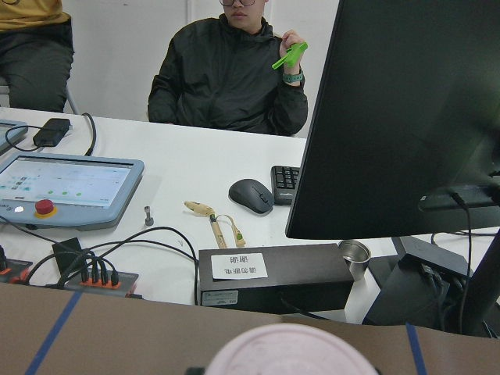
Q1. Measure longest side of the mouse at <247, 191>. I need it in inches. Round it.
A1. About 4 in.

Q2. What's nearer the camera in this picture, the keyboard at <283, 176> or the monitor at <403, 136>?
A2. The monitor.

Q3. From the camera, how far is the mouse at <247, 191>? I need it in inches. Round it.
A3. About 30 in.

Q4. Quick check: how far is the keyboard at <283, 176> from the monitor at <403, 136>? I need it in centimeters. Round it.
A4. About 45 cm.

